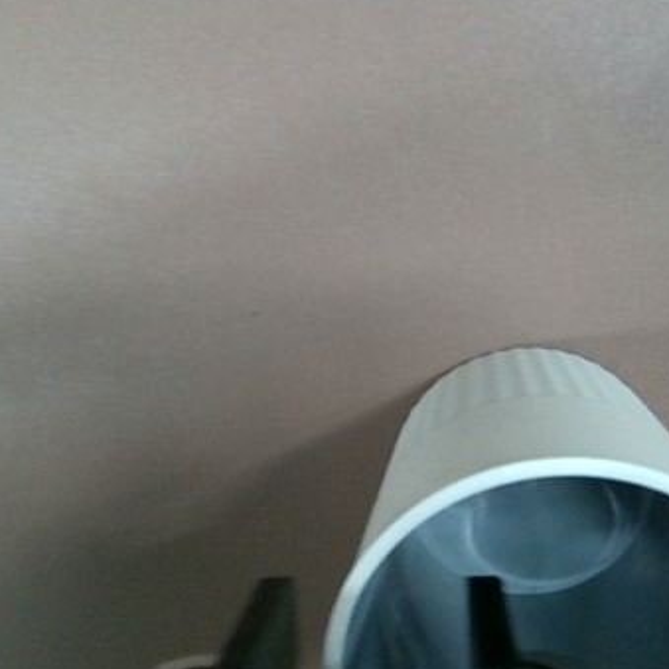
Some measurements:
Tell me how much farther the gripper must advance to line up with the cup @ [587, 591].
Still 0.05 m.
